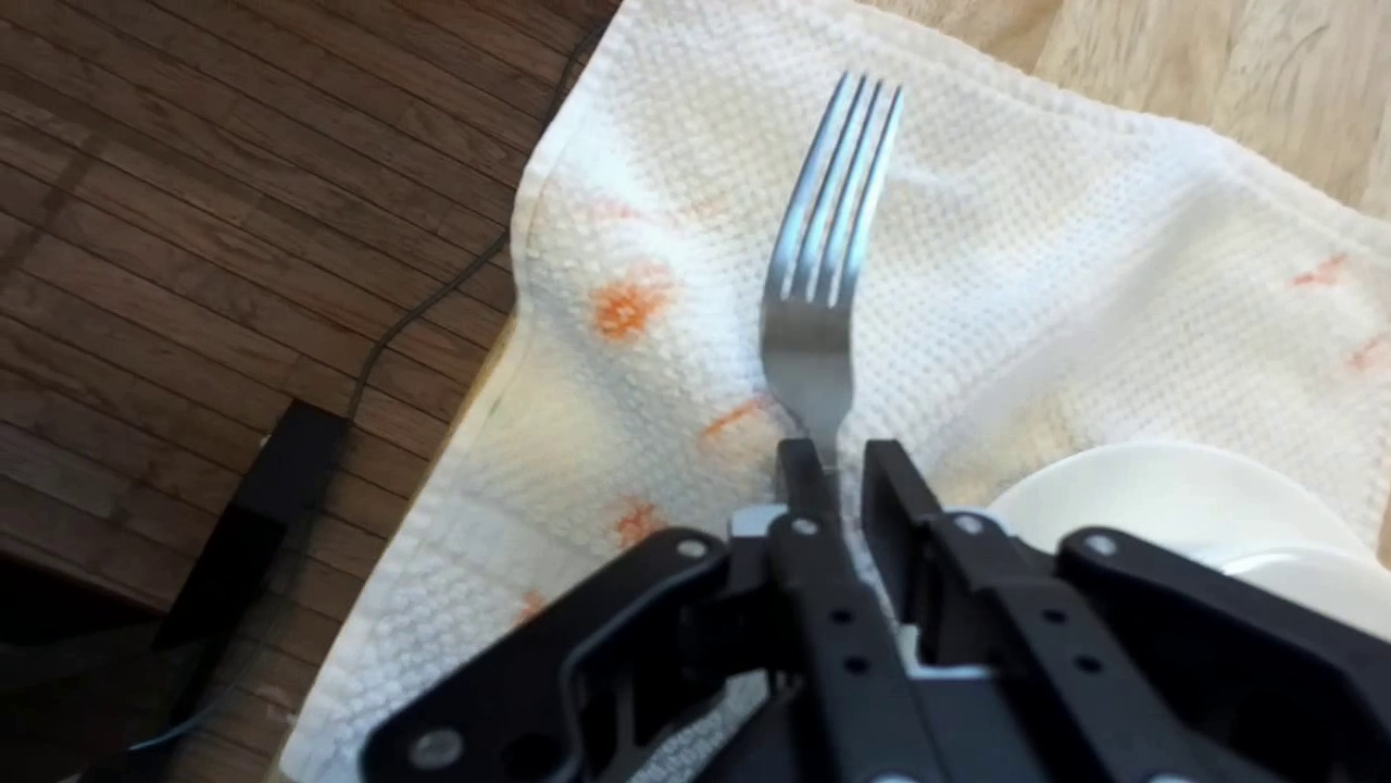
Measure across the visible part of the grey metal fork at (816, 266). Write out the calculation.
Physical size: about 2.3 cm
Edges: (771, 258), (859, 274)
Apparent size = sqrt((859 - 771)^2 + (274 - 258)^2) = 89 px
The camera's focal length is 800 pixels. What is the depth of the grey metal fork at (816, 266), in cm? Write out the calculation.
Depth = focal length * physical size / apparent size = 800 * 2.3 / 89 = 20.7 cm
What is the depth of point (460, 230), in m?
1.174
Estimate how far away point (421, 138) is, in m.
1.183
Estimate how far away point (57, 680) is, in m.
0.587
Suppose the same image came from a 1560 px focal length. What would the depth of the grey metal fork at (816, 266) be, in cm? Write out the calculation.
Depth = focal length * physical size / apparent size = 1560 * 2.3 / 89 = 40.3 cm
